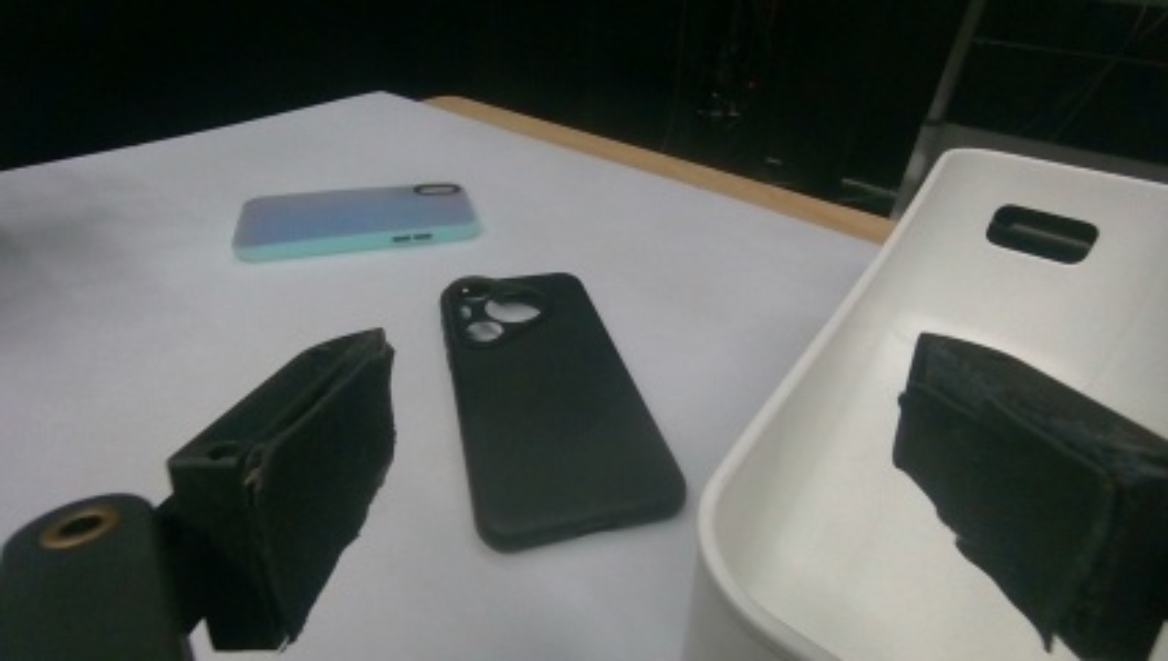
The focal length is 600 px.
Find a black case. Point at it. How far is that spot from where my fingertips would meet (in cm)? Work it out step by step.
Where the fingertips would meet: pixel (630, 364), depth: about 11.2 cm
Black case: pixel (552, 400), depth: about 25.0 cm
Forward = object depth - fingertip depth = 25.0 - 11.2 = 13.8 cm
Right of the fingertips: about -2.2 cm
Down from the fingertips: about 2.3 cm
Distance = sqrt(forward^2 + right^2 + down^2) = sqrt(13.8^2 + (-2.2)^2 + 2.3^2) = 14.2 cm
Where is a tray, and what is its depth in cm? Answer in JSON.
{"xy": [882, 497], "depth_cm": 22.7}
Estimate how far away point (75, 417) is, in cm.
24.8
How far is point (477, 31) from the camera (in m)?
1.518
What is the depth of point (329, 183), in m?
0.451
